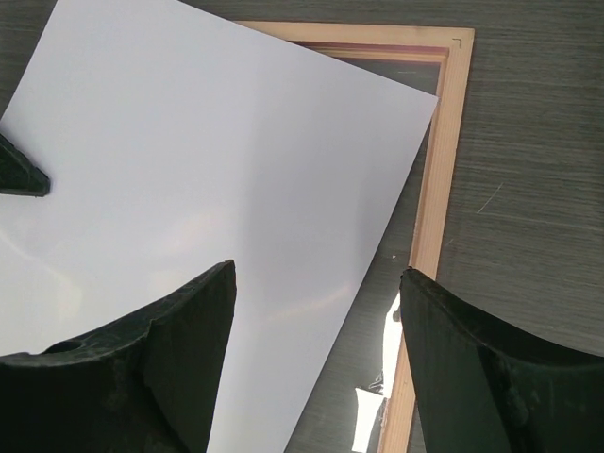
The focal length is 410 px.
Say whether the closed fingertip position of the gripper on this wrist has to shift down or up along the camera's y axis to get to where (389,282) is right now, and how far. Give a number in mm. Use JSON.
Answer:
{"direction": "down", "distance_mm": 25}

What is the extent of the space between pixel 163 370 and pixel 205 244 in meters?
0.26

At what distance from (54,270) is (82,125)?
114mm

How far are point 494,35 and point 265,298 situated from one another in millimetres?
264

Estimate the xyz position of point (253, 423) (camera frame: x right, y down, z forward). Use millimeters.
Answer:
(-39, 158, 327)

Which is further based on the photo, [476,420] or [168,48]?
[168,48]

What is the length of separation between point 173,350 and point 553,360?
74mm

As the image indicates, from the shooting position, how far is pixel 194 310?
106mm

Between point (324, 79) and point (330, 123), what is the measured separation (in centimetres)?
3.6

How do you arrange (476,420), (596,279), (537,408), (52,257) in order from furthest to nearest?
(52,257)
(596,279)
(476,420)
(537,408)

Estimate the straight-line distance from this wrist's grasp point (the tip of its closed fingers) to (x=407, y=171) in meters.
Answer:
0.18

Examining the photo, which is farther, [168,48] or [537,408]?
[168,48]

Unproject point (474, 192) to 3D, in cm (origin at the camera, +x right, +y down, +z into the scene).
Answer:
(12.5, -2.4, 29.0)

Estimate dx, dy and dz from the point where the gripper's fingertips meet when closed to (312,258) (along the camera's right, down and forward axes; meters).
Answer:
(0.004, 0.007, 0.172)

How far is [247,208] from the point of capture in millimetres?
337

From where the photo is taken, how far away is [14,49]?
429mm

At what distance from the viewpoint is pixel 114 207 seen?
0.32 meters

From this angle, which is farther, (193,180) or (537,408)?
(193,180)

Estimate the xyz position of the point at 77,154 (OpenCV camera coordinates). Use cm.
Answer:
(-17.1, -5.5, 32.0)

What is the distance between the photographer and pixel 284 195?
1.087 feet

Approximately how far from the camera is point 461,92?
0.29 metres

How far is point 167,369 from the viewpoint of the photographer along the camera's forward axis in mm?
88

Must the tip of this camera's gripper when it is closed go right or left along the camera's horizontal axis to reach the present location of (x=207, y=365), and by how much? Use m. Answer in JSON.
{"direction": "left", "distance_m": 0.031}

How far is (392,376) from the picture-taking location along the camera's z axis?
11.70 inches

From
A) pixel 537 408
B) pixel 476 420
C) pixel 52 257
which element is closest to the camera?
pixel 537 408

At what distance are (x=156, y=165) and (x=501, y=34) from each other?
281mm

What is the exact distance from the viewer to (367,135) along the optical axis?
314mm
